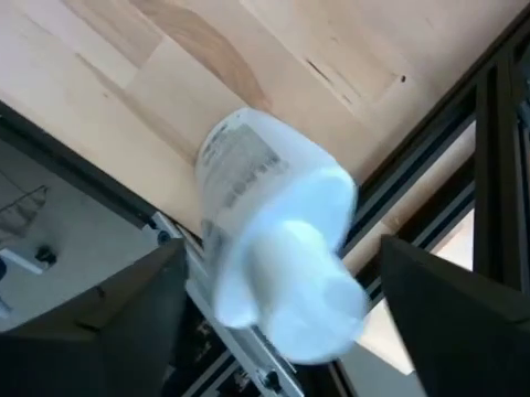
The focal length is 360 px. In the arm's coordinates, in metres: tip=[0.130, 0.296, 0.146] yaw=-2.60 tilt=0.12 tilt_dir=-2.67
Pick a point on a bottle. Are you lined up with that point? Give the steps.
Bottle: at (277, 188)
Spot straight below the gripper: (291, 257)
Gap right in the image ≈ -0.003 m
Gap up in the image ≈ 0.020 m
Image right, in the arm's axes = (cos(yaw), sin(yaw)) = (cos(-2.60), sin(-2.60)) = (-0.857, -0.516)
Image up, in the arm's axes = (-sin(yaw), cos(yaw)) = (0.516, -0.857)
Move = gap right * image right + gap up * image up = -0.003 * (-0.857, -0.516) + 0.020 * (0.516, -0.857) = (0.013, -0.016) m
New position = tip + move = (0.130, 0.296) + (0.013, -0.016) = (0.143, 0.280) m
Length of the move = sqrt(0.013^2 + (-0.016)^2) = 0.021 m
Lined up (within 0.02 m)? 0.021 >= 0.02, so no
